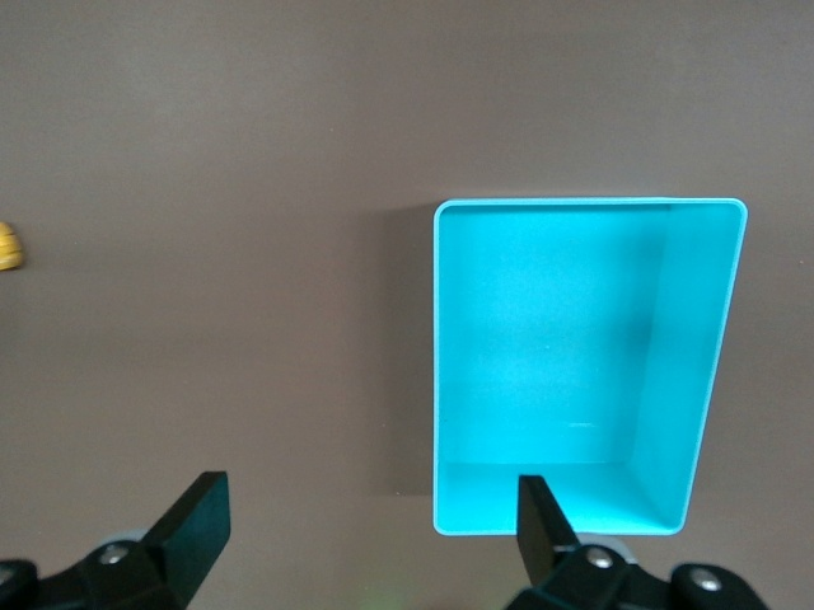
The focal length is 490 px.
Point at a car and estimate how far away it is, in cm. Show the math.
Pixel: (8, 248)
Edges: (12, 228), (12, 268)
Size in the image = 268 − 228 = 40 px
Real size ≈ 4.1 cm
Depth = focal length × real size ÷ size in the image = 490 × 4.1 ÷ 40 = 50.2 cm
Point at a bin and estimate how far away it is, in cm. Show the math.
Pixel: (712, 357)
Edges: (434, 367), (716, 367)
Size in the image = 716 − 434 = 282 px
Real size ≈ 26.2 cm
Depth = focal length × real size ÷ size in the image = 490 × 26.2 ÷ 282 = 45.5 cm
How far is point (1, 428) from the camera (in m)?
0.562
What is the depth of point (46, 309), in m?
0.519
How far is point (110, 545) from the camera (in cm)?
10.7
